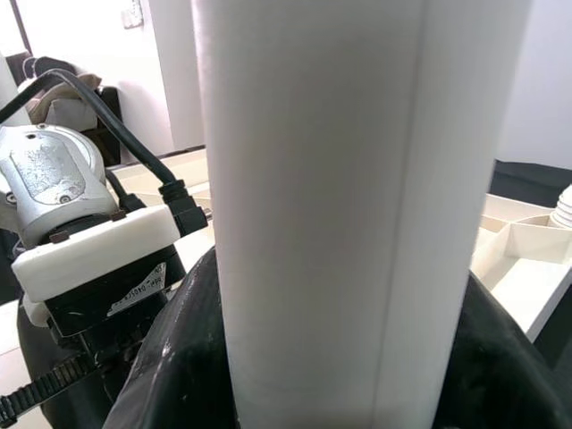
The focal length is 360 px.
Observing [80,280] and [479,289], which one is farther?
[80,280]

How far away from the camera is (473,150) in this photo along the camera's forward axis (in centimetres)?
4.9

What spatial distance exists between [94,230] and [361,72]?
106 mm

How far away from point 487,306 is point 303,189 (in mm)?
42

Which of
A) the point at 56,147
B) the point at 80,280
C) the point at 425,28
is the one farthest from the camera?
the point at 56,147

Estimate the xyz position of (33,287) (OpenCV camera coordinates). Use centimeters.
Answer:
(-7.5, 2.3, 10.7)

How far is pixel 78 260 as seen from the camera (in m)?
0.111

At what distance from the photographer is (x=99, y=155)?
0.209 metres

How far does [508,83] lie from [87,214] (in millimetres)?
179

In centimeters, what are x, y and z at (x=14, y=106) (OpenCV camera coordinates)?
(-14.6, -5.6, 19.4)

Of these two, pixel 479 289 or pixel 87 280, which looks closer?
pixel 479 289

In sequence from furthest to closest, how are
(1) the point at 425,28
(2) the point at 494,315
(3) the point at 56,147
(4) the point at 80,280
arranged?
(3) the point at 56,147 → (4) the point at 80,280 → (2) the point at 494,315 → (1) the point at 425,28

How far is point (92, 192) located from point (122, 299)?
7.5 cm

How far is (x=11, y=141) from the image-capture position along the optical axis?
184mm

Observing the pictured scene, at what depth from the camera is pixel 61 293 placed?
0.112 m

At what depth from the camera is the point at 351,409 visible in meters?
0.056

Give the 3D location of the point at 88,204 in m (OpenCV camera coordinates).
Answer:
(-0.096, -0.003, 0.175)

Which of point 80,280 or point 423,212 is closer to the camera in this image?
point 423,212

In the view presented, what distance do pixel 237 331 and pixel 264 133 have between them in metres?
0.030

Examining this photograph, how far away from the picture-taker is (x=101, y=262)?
114 mm

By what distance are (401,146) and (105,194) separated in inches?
6.94

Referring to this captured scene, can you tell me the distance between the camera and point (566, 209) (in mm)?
332

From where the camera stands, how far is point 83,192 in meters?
0.177
